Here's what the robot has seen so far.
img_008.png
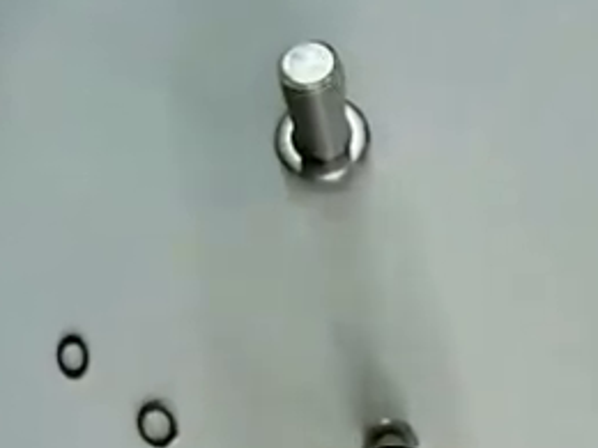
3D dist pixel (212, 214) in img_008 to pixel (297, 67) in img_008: 8cm
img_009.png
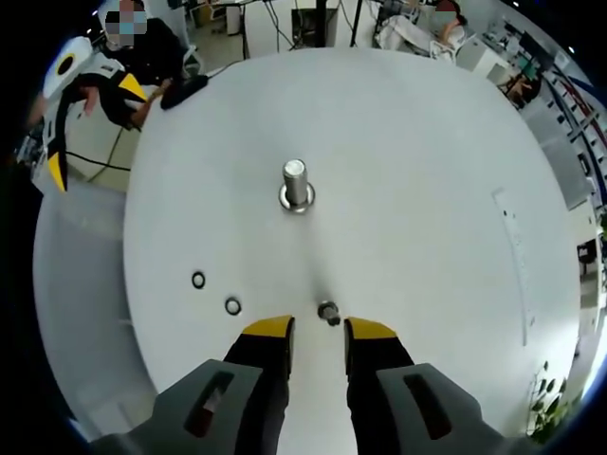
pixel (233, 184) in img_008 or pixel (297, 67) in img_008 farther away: pixel (233, 184) in img_008
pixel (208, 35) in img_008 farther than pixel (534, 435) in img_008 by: 7cm
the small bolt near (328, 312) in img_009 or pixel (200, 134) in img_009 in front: the small bolt near (328, 312) in img_009
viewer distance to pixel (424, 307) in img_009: 18cm
